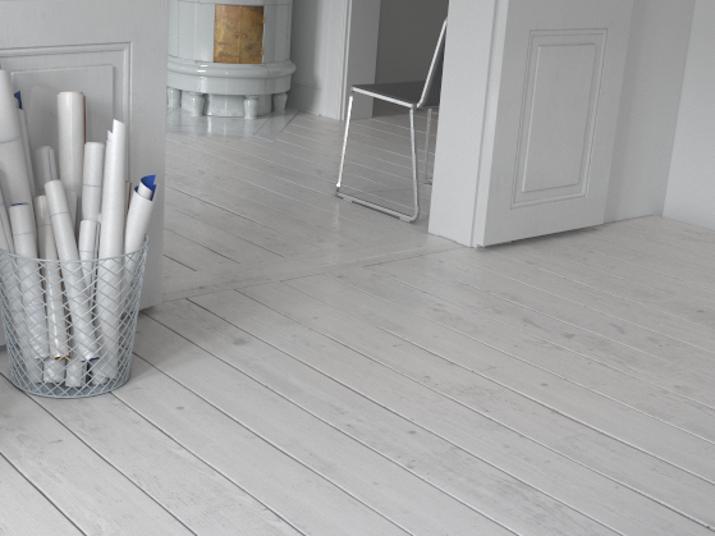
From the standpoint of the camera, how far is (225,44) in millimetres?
6132

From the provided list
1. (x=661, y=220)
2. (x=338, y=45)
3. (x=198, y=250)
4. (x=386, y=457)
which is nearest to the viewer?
(x=386, y=457)

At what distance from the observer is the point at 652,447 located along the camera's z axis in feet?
8.61

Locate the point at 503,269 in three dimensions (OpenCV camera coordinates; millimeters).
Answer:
(488, 4, 3873)

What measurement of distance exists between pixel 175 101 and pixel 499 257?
10.2ft

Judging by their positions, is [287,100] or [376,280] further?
[287,100]

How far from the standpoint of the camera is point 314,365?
2930 mm

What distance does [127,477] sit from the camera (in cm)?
228

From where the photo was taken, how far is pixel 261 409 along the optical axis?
2.64 m

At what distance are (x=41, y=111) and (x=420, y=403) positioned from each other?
1.17 m

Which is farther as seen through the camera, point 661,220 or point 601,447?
point 661,220

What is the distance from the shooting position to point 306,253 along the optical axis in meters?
3.88

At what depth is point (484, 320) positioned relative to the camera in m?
3.36

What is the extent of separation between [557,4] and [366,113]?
270 centimetres

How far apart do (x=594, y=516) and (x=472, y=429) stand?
1.38 feet

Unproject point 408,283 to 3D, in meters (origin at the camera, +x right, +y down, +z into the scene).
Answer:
(0.16, 0.05, 3.65)

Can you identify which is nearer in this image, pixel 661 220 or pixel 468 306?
pixel 468 306

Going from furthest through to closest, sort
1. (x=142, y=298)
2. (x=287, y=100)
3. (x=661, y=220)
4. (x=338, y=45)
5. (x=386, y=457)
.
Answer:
1. (x=287, y=100)
2. (x=338, y=45)
3. (x=661, y=220)
4. (x=142, y=298)
5. (x=386, y=457)

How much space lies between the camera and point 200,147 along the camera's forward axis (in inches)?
216

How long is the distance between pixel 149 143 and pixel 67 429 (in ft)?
2.97

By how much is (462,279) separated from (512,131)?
0.60 meters

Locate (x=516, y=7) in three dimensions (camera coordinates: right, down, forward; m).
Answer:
(0.53, -0.87, 3.82)

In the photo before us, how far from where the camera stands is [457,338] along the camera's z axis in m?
3.20
